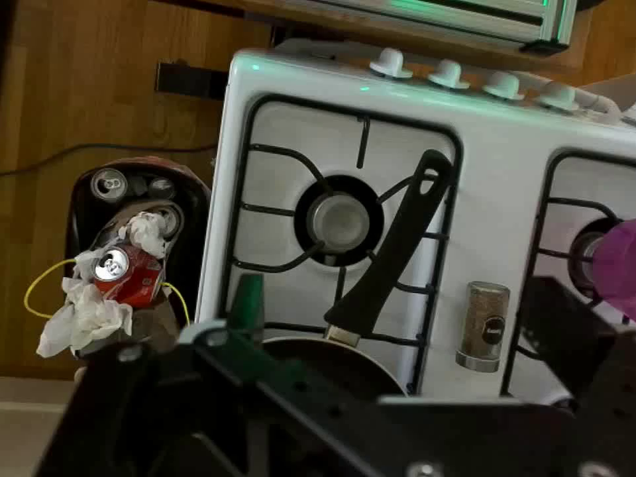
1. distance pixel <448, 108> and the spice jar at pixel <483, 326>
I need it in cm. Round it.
24
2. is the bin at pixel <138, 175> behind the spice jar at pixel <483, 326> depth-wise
yes
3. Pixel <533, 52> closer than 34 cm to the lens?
no
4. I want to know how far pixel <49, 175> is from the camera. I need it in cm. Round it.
138
